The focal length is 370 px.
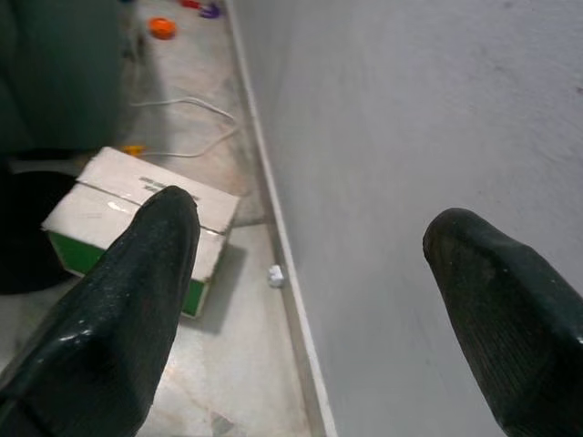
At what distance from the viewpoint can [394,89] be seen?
0.397m

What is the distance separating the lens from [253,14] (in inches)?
40.04

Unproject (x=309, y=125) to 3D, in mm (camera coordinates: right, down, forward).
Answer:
(33, -157, 650)

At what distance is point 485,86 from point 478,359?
269mm

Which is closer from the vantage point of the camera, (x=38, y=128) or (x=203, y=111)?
(x=38, y=128)

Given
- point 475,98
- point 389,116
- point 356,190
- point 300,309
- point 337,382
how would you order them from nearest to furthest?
point 475,98, point 389,116, point 356,190, point 337,382, point 300,309

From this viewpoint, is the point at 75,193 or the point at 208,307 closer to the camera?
the point at 75,193

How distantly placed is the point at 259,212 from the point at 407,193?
602 millimetres

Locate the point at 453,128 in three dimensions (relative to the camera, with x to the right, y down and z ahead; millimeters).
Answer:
(141, -75, 319)

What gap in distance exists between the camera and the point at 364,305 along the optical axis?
19.22 inches

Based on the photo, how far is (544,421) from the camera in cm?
6.2

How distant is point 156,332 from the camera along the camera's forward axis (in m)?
0.072

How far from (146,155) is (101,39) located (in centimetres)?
28.1

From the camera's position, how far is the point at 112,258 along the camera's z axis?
6.6cm

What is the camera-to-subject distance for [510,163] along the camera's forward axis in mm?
268

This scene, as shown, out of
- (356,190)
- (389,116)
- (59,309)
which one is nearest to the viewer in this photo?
(59,309)

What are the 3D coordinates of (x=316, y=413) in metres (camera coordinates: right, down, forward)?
(0.048, 0.364, 0.672)

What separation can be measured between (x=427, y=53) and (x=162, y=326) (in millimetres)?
357

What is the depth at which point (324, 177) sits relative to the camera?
0.598m

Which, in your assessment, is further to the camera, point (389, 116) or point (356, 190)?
point (356, 190)

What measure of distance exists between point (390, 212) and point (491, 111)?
0.532 feet

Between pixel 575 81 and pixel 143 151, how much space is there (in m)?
0.935

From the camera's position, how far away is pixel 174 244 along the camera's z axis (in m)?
0.079
